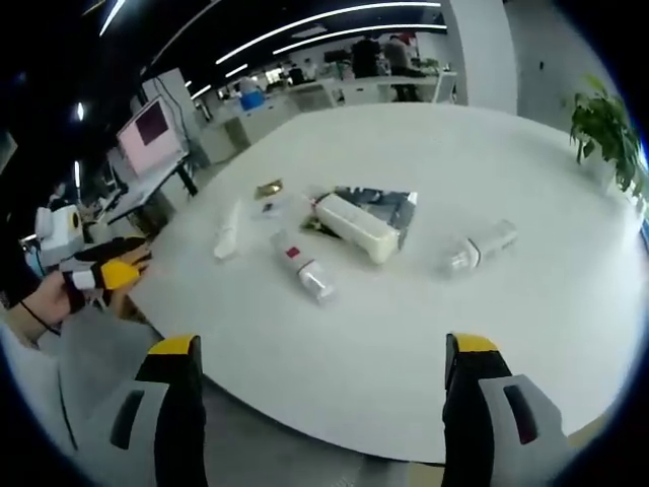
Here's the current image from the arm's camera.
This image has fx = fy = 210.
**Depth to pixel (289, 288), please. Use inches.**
10.4 inches

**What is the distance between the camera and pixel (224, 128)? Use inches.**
122.5 inches

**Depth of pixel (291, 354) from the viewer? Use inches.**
8.0 inches

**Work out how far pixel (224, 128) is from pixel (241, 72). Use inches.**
104.6 inches

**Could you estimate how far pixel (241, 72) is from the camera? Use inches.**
157.9 inches

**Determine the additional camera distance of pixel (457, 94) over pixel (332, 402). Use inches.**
65.2 inches

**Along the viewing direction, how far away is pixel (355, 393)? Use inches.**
6.3 inches

